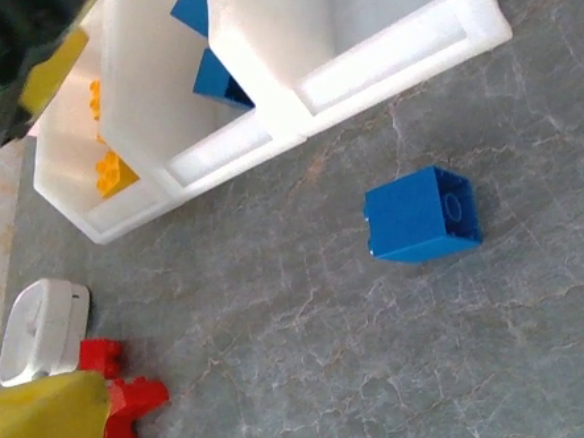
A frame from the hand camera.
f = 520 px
Would the tool's pointing direction hit within 50 mm of the blue brick at column 212, row 82? Write 1 for yes and 0 for no.
0
Is the red lego at column 99, row 352 still farther away than 600 mm along the line the tool tip is pointing? Write 1 for yes and 0 for no.
0
Still short of the blue lego at column 421, row 217 after the jaws advance 89 mm straight ahead? Write 1 for yes and 0 for no.
1
